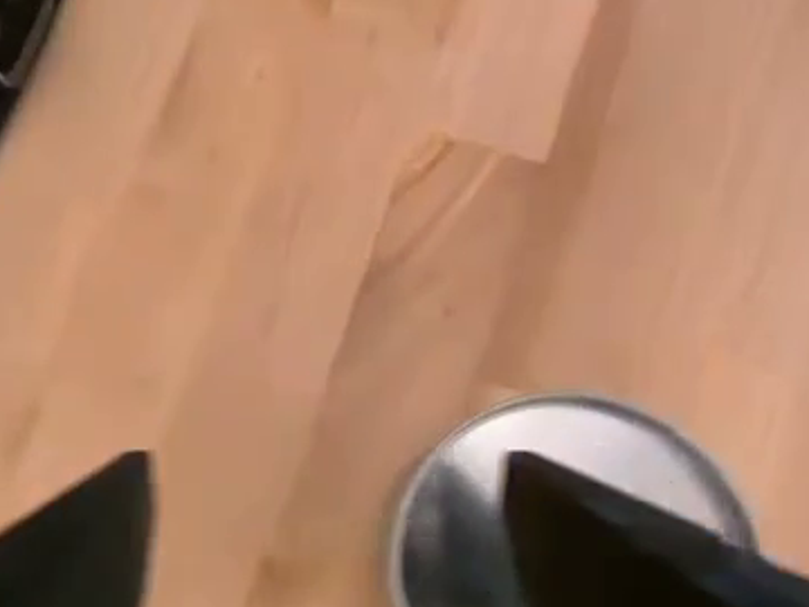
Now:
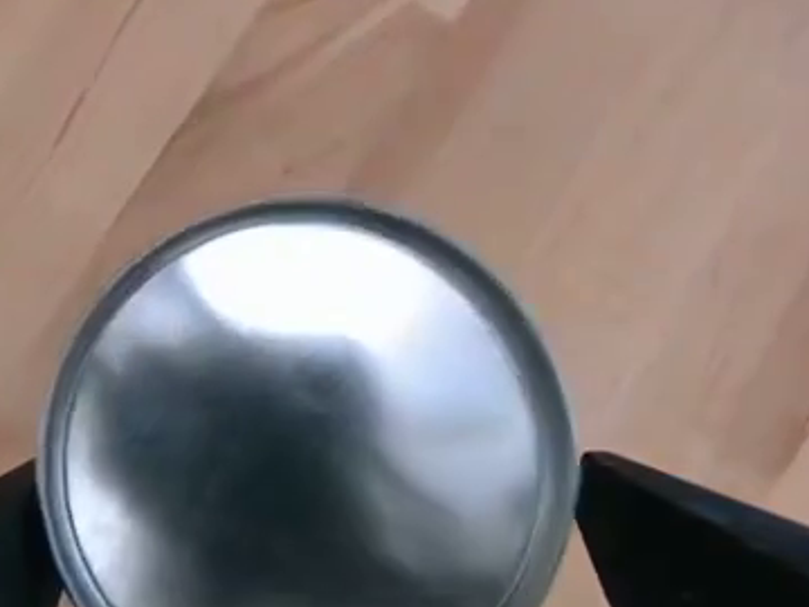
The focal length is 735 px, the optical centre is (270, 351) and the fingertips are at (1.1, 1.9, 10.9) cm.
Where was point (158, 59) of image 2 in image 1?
[324, 255]
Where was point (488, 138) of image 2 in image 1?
[602, 245]
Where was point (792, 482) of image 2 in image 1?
out of view
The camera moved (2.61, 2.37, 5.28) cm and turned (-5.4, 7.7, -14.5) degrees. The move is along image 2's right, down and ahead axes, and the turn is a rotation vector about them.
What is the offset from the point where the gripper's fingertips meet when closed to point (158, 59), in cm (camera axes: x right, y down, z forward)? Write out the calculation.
Same point in image 1: (324, 255)
Lens distortion: small
Corrected for the turn = (324, 255) rotated by (5.4, -7.7, 14.5) degrees = (258, 189)
Shift in y = 189 − 59 = 130 px
Pixels from centre = 189 − 351 = -162 px
Depth = (focal length × move down − pixels from centre × move ahead) ÷ shift = (735 × 2.37 − (-162) × 5.28) ÷ 130 = (1741.95 − (-855.36)) ÷ 130 = 2597.31 ÷ 130 = 20.0 cm
Right of the camera = (x − centre x) × depth ÷ focal length = (158 − 270) × 20.0 ÷ 735 = -3.0 cm
Down from the camera = (y − centre y) × depth ÷ focal length = (59 − 351) × 20.0 ÷ 735 = -7.9 cm
From the fingertips = (right, down, depth) − fingertips = (-3.0, -7.9, 20.0) − (1.1, 1.9, 10.9) = (-4.1, -9.8, 9.1) cm
Between the fingers? no
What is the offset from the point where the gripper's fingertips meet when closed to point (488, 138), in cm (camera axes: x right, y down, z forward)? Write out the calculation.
Same point in image 1: (602, 245)
Lens distortion: small
Corrected for the turn = (602, 245) rotated by (5.4, -7.7, 14.5) degrees = (517, 253)
Shift in y = 253 − 138 = 115 px
Pixels from centre = 253 − 351 = -98 px
Depth = (focal length × move down − pixels from centre × move ahead) ÷ shift = (735 × 2.37 − (-98) × 5.28) ÷ 115 = (1741.95 − (-517.44)) ÷ 115 = 2259.39 ÷ 115 = 19.6 cm
Right of the camera = (x − centre x) × depth ÷ focal length = (488 − 270) × 19.6 ÷ 735 = 5.8 cm
Down from the camera = (y − centre y) × depth ÷ focal length = (138 − 351) × 19.6 ÷ 735 = -5.7 cm
From the fingertips = (right, down, depth) − fingertips = (5.8, -5.7, 19.6) − (1.1, 1.9, 10.9) = (4.7, -7.6, 8.7) cm
Between the fingers? no
